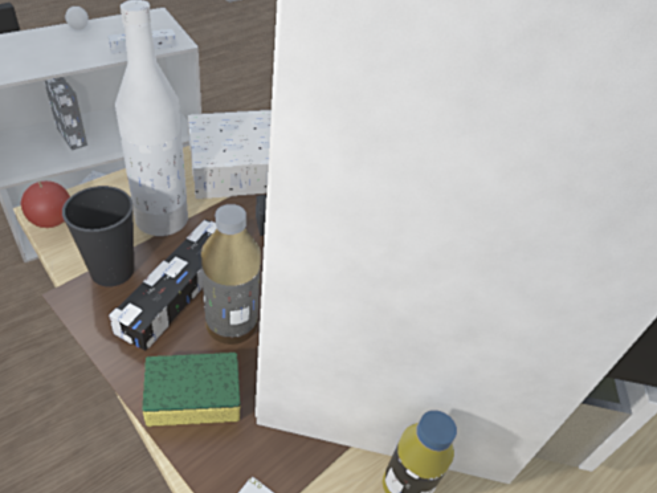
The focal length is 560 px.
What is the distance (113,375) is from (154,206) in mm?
233

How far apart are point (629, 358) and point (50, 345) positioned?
1569 millimetres

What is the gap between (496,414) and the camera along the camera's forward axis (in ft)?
1.625

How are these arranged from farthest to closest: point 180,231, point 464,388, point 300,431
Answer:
point 180,231, point 300,431, point 464,388

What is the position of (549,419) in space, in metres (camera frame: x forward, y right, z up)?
(0.488, 0.179, -0.142)

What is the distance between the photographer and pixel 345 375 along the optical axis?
0.492m

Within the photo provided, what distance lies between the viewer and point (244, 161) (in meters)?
0.806

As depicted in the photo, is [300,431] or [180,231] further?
[180,231]

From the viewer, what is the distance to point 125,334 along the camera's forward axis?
24.39 inches

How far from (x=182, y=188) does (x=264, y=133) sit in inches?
7.42

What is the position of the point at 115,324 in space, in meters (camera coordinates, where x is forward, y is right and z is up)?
(0.614, -0.244, -0.089)

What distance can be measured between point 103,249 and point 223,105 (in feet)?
7.007

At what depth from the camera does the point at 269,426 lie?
0.578 meters

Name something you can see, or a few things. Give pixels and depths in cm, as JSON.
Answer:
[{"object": "box", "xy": [163, 292], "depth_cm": 64.0}, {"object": "sponge", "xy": [191, 388], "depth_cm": 55.8}, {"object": "bottle", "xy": [420, 460], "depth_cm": 48.2}, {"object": "cup", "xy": [103, 244], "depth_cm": 61.8}]

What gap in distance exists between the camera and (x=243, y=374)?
2.032 ft

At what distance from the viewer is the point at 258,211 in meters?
0.767

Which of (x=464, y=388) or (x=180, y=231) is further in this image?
(x=180, y=231)

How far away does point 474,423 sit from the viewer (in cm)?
51.0
